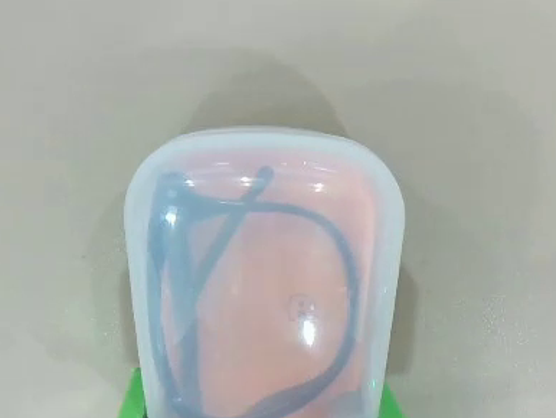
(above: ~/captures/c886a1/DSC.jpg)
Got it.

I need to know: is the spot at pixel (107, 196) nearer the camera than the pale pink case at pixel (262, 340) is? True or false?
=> False.
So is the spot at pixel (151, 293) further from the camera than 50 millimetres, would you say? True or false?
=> True.
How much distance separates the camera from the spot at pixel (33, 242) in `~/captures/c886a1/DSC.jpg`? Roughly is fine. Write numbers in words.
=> One hundred thirty-nine millimetres.
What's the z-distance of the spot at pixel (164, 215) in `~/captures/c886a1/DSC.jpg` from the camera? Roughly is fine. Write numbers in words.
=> One hundred eleven millimetres.
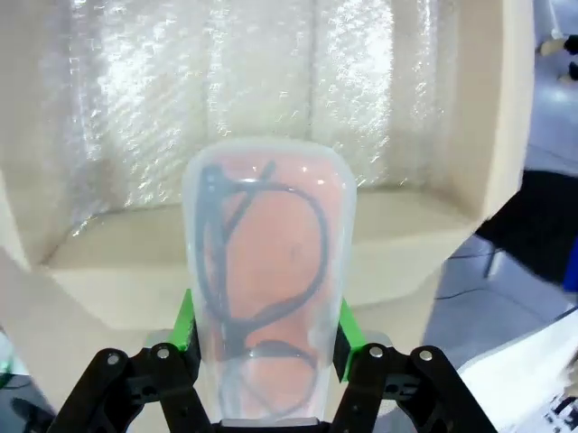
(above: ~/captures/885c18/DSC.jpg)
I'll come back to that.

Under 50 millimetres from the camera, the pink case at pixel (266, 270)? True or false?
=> False.
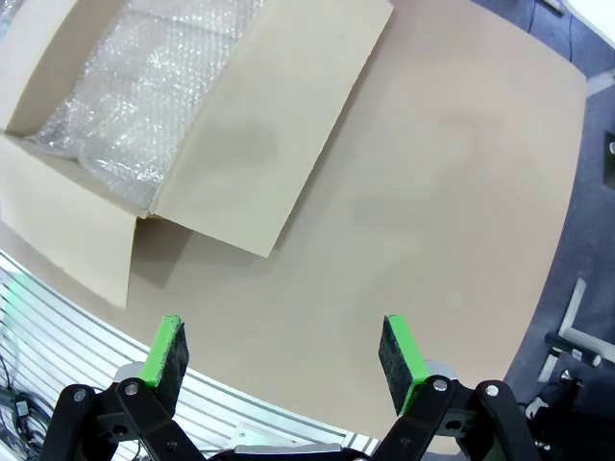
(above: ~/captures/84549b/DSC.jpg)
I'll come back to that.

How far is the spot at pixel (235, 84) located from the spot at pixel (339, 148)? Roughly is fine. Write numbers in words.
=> One hundred thirty-seven millimetres.
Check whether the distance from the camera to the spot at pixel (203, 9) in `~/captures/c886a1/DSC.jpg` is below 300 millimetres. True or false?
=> True.
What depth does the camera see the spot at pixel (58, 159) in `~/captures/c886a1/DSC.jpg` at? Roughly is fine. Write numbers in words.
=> One hundred thirty-three millimetres.
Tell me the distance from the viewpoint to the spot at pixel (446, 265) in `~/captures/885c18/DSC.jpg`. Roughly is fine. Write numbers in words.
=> One thousand five hundred eighteen millimetres.
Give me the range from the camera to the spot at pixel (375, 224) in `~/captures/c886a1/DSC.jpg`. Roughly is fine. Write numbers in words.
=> One hundred eleven millimetres.
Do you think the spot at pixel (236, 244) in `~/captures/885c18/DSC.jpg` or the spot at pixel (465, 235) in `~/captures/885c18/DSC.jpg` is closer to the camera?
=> The spot at pixel (236, 244) in `~/captures/885c18/DSC.jpg`.
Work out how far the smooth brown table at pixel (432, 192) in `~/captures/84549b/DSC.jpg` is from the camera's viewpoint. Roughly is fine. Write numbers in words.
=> Three hundred seventy-six millimetres.
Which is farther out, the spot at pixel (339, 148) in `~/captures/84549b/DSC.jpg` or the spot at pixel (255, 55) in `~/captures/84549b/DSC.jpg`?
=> The spot at pixel (339, 148) in `~/captures/84549b/DSC.jpg`.
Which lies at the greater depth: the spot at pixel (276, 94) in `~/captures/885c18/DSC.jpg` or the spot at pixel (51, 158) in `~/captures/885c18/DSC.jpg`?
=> The spot at pixel (276, 94) in `~/captures/885c18/DSC.jpg`.
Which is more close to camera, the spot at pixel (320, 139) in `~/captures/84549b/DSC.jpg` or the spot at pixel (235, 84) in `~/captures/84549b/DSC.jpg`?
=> The spot at pixel (235, 84) in `~/captures/84549b/DSC.jpg`.
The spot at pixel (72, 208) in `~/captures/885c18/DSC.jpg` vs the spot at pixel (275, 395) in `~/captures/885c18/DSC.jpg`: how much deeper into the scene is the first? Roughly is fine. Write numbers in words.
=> Ninety-seven millimetres.
